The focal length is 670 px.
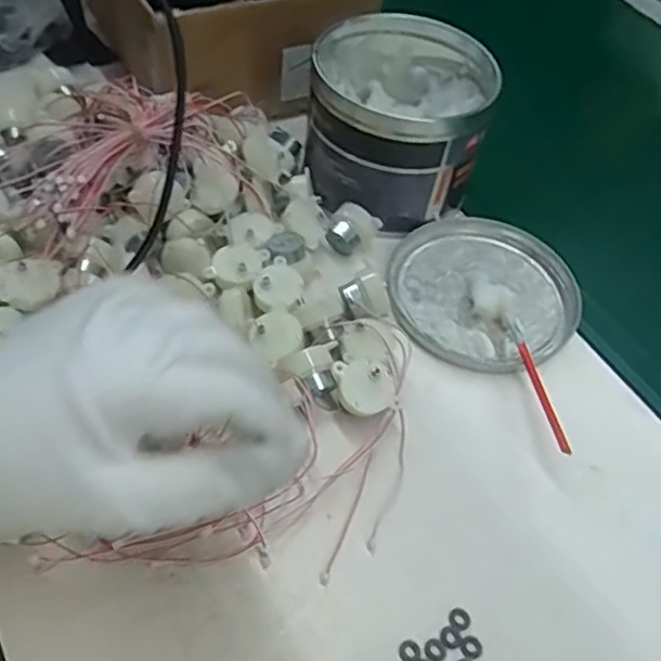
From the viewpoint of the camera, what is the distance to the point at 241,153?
0.460 meters

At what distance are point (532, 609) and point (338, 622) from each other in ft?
0.328

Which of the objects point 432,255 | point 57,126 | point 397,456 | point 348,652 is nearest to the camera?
point 348,652

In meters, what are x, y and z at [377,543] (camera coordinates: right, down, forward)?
(0.025, 0.113, 0.356)

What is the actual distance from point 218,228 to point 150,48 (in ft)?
0.808

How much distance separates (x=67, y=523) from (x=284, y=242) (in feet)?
0.865

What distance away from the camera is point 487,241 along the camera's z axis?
0.501 metres

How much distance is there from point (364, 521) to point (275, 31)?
35.9 centimetres

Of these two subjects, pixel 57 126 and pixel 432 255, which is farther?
pixel 432 255

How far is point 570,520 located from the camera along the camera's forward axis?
1.234 ft

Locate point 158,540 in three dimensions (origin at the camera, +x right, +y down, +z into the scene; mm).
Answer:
(-86, 105, 334)

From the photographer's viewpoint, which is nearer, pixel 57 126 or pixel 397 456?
pixel 397 456

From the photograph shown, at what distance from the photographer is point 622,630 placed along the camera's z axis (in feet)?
1.120

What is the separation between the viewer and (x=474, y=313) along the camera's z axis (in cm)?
45.7

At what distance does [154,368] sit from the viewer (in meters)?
0.223

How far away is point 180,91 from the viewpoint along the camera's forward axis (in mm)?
359

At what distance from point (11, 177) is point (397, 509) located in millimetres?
328

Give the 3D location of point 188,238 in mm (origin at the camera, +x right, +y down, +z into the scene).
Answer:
(-92, -59, 435)

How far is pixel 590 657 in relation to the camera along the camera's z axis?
0.332 metres

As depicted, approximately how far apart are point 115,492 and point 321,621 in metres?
0.157

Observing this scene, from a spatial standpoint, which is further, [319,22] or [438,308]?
[319,22]

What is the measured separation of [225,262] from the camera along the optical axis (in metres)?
0.431

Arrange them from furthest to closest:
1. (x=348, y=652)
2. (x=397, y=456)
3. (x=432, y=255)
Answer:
(x=432, y=255) > (x=397, y=456) > (x=348, y=652)
